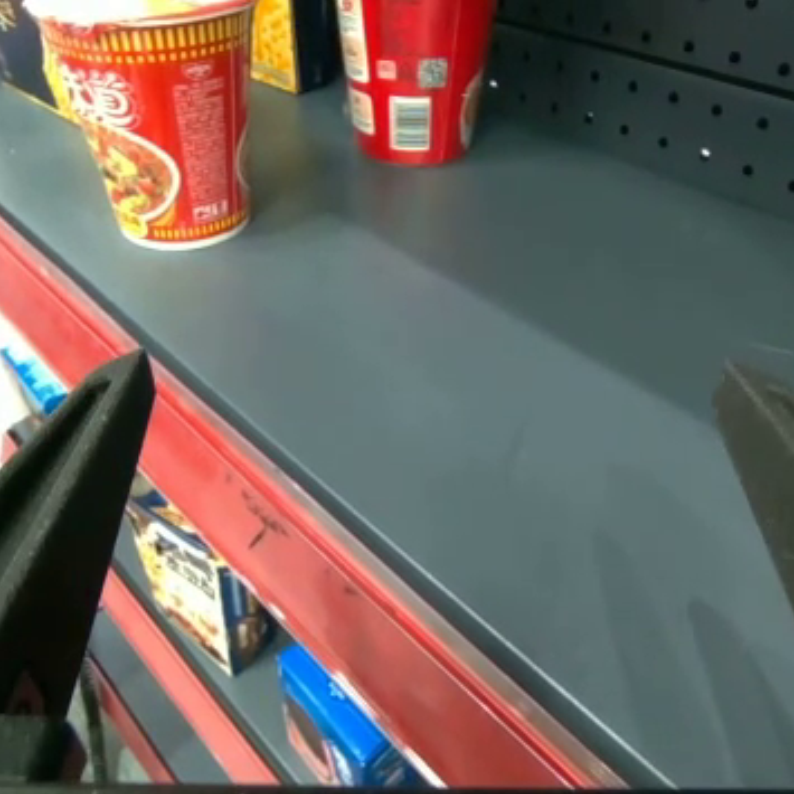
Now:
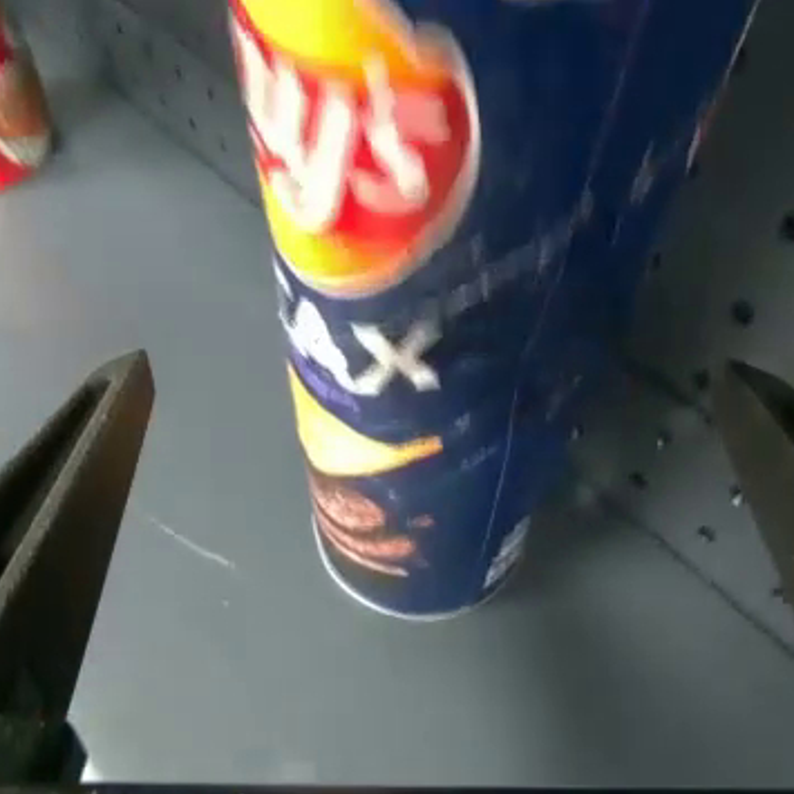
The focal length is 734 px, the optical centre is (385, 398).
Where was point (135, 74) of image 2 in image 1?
[525, 88]
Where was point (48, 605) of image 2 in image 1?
on the gripper
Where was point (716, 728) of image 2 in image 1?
out of view
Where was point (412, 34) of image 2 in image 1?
out of view
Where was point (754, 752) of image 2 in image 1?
out of view
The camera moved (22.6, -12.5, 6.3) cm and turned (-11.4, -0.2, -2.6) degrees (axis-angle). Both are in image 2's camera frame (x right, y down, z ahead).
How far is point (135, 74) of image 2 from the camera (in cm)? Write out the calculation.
Match in image 1: (525, 88)
Lens distortion: small
Without the rotation = (525, 88) rotated by (11.4, 0.2, 2.6) degrees = (563, -95)
Parallax in x = 563 − 135 = 428 px
Pixels from centre = 563 − 385 = 178 px
Depth = (focal length × move right − pixels from centre × move ahead) ÷ parallax = (734 × 22.6 − 178 × 6.3) ÷ 428 = (16588.4 − 1121.4) ÷ 428 = 15467 ÷ 428 = 36.1 cm
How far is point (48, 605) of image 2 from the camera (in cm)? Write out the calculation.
Match in image 1: it moves with the camera, so can't triangulate
Depth by eye ≈ 8.3 cm
